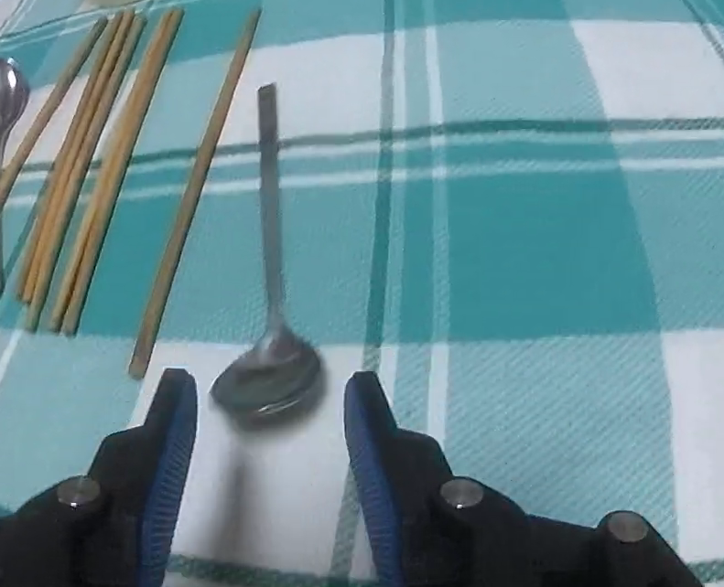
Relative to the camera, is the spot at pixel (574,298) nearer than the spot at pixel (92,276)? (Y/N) Y
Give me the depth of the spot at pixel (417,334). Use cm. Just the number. 18.3
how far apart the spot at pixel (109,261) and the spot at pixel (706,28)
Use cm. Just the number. 32.4
